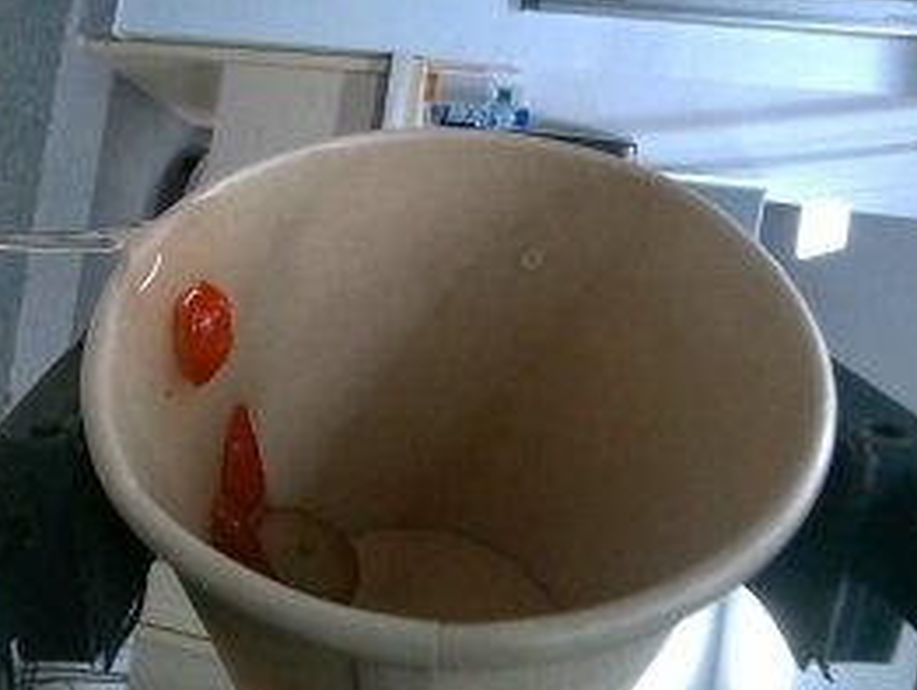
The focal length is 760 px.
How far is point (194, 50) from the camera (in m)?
1.56
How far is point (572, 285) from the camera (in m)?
0.11
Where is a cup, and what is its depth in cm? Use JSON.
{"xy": [526, 369], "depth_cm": 12.8}
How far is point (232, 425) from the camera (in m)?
0.11
